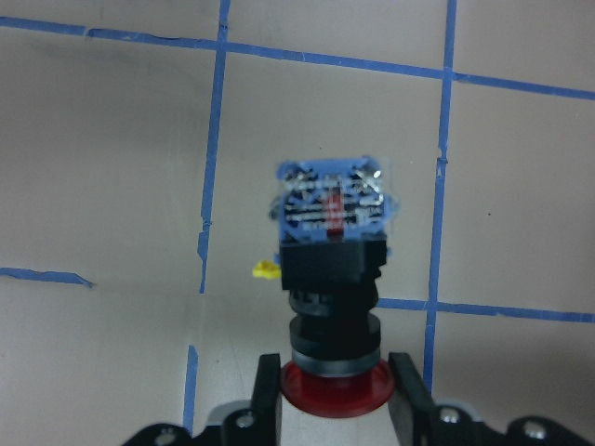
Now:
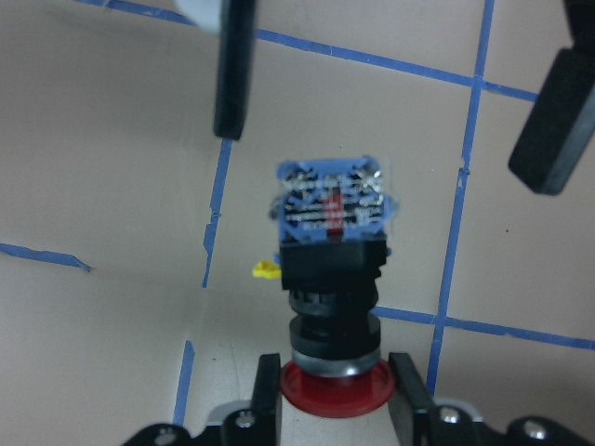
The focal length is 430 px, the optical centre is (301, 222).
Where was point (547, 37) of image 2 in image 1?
[511, 25]
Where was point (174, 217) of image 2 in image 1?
[167, 229]
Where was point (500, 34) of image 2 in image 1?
[466, 26]
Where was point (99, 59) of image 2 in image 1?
[85, 86]
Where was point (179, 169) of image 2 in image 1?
[169, 183]
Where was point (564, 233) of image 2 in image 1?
[545, 212]
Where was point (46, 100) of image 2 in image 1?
[38, 129]
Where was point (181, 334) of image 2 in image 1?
[184, 340]
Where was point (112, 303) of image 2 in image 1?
[116, 315]
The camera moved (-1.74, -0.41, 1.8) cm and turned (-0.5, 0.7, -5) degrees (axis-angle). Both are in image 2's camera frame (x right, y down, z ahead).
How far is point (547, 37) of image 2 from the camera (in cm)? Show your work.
Match in image 1: (511, 25)
Lens distortion: small
With the camera's turn undone = (511, 25) rotated by (0.5, -0.7, 5) degrees = (522, 40)
Shift in x = 522 − 547 = -25 px
Pixels from centre = 522 − 301 = 221 px
Depth = (focal length × move right − pixels from centre × move ahead) / shift = (430 × (-1.74) − 221 × 1.8) / (-25) = (-748.2 − 397.8) / (-25) = -1146 / (-25) = 45.8 cm
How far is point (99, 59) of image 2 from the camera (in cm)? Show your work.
Match in image 1: (85, 86)
Lens distortion: small
With the camera's turn undone = (85, 86) rotated by (0.5, -0.7, 5) degrees = (91, 62)
Shift in x = 91 − 99 = -8 px, too small to triangulate
Depth by eye ≈ 40.1 cm
